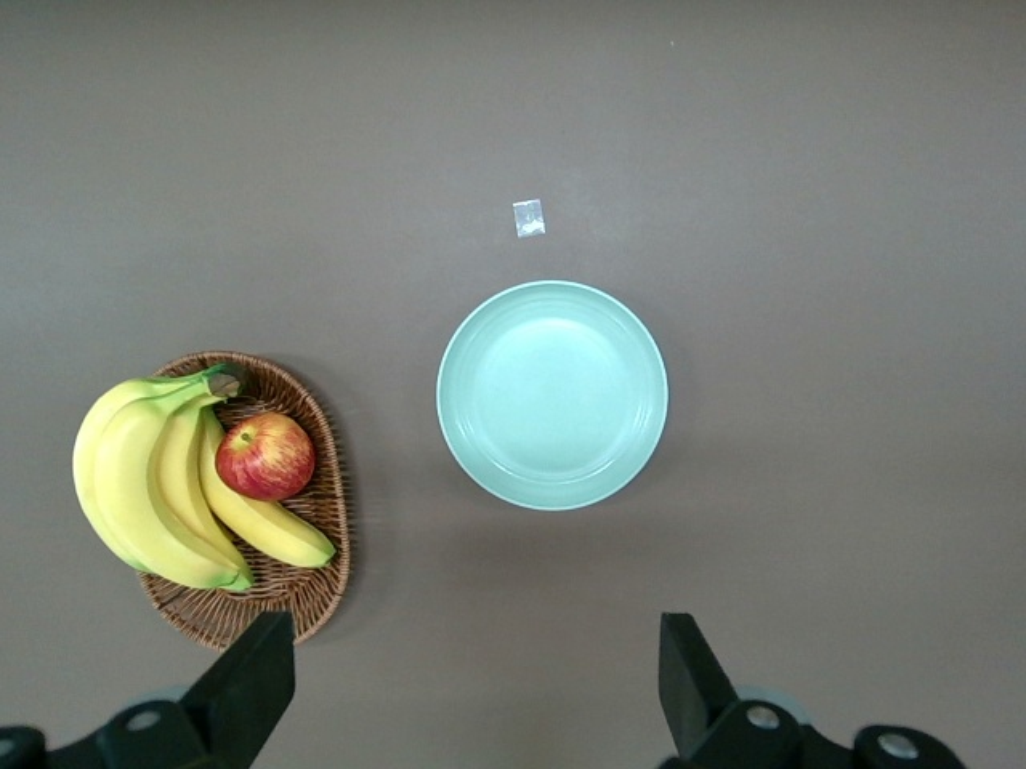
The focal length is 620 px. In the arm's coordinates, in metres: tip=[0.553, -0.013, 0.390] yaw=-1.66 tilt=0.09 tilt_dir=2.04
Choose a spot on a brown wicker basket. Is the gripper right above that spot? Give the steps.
Brown wicker basket: pixel (313, 420)
Going straight down, the gripper lands at: (539, 402)
Gap right in the image ≈ -0.197 m
Gap up in the image ≈ -0.011 m
Image right, in the arm's axes = (cos(yaw), sin(yaw)) = (cos(-1.66), sin(-1.66)) = (-0.089, -0.996)
Image up, in the arm's axes = (-sin(yaw), cos(yaw)) = (0.996, -0.089)
Move = gap right × image right + gap up × image up = -0.197 × (-0.089, -0.996) + (-0.011) × (0.996, -0.089) = (0.007, 0.197) m
New position = tip + move = (0.553, -0.013) + (0.007, 0.197) = (0.560, 0.184) m
Length of the move = √(0.007² + 0.197²) = 0.197 m
Lined up (within 0.02 m)? 0.197 ≥ 0.02, so no
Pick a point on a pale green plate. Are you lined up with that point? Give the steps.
Pale green plate: pixel (553, 396)
Going straight down, the gripper lands at: (539, 402)
Gap right in the image ≈ 0.013 m
Gap up in the image ≈ 0.005 m
Image right, in the arm's axes = (cos(yaw), sin(yaw)) = (cos(-1.66), sin(-1.66)) = (-0.089, -0.996)
Image up, in the arm's axes = (-sin(yaw), cos(yaw)) = (0.996, -0.089)
Move = gap right × image right + gap up × image up = 0.013 × (-0.089, -0.996) + 0.005 × (0.996, -0.089) = (0.004, -0.013) m
New position = tip + move = (0.553, -0.013) + (0.004, -0.013) = (0.557, -0.026) m
Length of the move = √(0.004² + (-0.013)²) = 0.014 m
Lined up (within 0.02 m)? 0.014 < 0.02, so yes
